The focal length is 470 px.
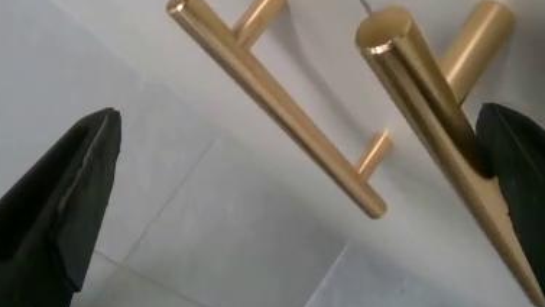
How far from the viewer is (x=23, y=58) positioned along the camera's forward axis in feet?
1.73

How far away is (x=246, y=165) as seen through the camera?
28.16 inches

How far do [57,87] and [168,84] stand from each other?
130mm

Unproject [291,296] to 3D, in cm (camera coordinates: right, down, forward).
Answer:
(3.3, 25.5, 86.2)

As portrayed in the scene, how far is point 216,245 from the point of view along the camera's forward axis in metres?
0.74

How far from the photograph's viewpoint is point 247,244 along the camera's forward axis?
0.77 m

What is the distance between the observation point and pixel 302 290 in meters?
0.87

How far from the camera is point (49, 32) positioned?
53.2 cm

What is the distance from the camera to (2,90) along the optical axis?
52.6 centimetres

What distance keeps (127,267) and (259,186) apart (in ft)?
0.74

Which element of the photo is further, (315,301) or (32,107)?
(315,301)

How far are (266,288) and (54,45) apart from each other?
518 millimetres

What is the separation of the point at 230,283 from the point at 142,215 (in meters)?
0.21

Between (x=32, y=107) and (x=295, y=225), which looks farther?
(x=295, y=225)

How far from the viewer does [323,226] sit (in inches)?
33.40

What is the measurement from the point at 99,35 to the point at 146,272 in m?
0.34

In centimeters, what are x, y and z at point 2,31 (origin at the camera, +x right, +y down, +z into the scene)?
(-30.0, -13.6, 51.2)

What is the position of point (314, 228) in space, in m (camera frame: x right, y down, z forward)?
(0.072, 0.129, 0.837)

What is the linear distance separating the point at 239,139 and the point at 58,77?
0.24 meters

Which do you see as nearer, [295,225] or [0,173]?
[0,173]

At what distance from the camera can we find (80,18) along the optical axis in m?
0.53
